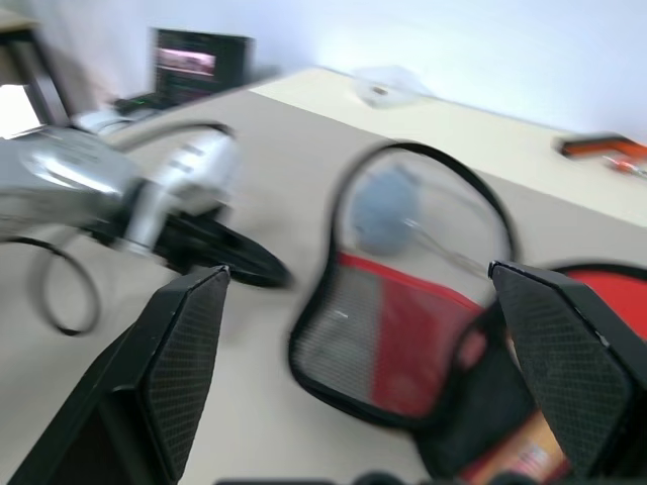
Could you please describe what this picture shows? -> A gripper's dark, textured jaws reach over a pale table holding an open black-and-red case with a mesh pocket, a light blue rounded object, and another grey and black robot arm, with a dark screen in the background.
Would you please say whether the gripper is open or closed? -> The gripper is open, with its two jaws spread wide apart.
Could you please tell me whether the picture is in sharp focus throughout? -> No, most of the scene beyond the nearby dark jaws looks blurry.
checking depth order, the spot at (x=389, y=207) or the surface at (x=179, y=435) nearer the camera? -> the surface at (x=179, y=435)
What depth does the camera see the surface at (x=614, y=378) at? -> 0.061 metres
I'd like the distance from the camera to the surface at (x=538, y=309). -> 0.083 metres
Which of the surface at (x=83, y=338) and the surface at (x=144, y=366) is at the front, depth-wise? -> the surface at (x=144, y=366)
